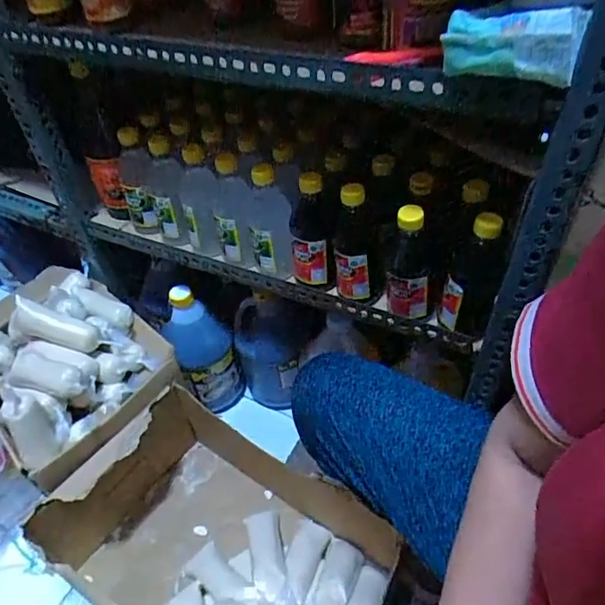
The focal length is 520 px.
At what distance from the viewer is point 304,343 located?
2.957 ft

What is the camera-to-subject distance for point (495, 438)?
14.92 inches

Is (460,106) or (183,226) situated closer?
(460,106)

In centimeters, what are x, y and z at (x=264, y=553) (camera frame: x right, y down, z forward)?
(-6.0, 39.4, 81.1)

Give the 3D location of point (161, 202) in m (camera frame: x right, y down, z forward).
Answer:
(-0.218, -0.154, 0.800)

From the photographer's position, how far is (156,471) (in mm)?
978

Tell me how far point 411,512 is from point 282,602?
0.330 meters

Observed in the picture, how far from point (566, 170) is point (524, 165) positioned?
9.4cm

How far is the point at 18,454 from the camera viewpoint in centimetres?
74.0

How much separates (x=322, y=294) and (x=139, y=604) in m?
0.558

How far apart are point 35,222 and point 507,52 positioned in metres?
0.915

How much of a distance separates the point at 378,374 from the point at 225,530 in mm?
494

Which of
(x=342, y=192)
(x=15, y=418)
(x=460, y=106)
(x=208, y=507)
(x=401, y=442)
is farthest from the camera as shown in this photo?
(x=208, y=507)

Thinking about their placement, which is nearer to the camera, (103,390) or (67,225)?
(103,390)

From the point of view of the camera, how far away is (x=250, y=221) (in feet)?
2.265

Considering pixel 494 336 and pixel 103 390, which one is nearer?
pixel 494 336

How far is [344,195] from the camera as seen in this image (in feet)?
2.003

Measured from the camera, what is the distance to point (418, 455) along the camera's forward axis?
20.52 inches

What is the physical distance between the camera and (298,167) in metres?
0.678

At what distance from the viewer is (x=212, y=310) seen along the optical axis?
94.2 centimetres

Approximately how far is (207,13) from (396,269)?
1.075 feet

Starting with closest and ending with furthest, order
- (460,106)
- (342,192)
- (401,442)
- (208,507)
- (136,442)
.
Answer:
1. (460,106)
2. (401,442)
3. (342,192)
4. (136,442)
5. (208,507)

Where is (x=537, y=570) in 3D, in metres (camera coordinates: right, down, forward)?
(0.134, 0.153, 0.295)
